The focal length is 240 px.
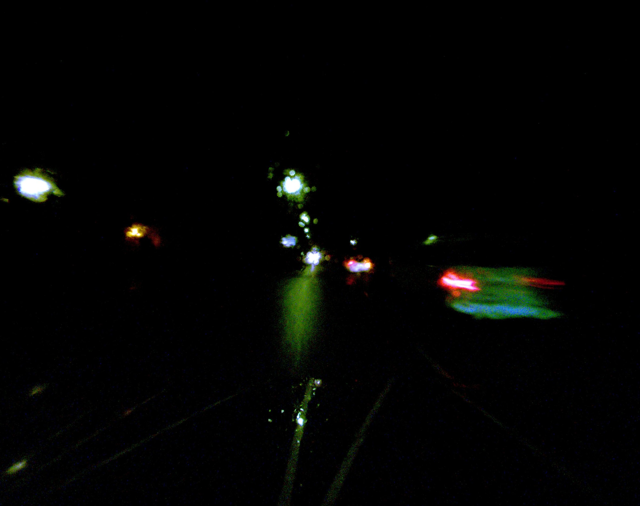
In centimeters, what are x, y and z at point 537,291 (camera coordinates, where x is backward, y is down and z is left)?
(-420, 64, -365)

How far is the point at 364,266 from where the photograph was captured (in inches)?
761

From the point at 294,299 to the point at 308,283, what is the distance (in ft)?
14.7

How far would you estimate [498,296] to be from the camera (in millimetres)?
4188

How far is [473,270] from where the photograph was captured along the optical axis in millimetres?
4484

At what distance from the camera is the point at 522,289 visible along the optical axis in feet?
13.6

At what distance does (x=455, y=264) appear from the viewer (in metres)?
5.36

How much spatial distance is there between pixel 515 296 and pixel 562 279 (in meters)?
0.83

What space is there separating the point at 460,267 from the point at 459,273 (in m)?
0.73

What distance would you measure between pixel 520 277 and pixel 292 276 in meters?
14.7

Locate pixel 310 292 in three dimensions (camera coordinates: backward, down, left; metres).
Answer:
(-10.61, 1.73, 0.44)

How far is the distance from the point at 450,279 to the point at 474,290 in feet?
2.59

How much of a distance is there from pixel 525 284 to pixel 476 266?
0.75 meters

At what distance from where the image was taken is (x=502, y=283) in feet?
13.7

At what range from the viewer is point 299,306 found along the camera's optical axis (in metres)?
7.77

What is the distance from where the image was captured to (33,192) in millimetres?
3686

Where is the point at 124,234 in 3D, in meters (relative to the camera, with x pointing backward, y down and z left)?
(-29.50, -2.40, 24.69)
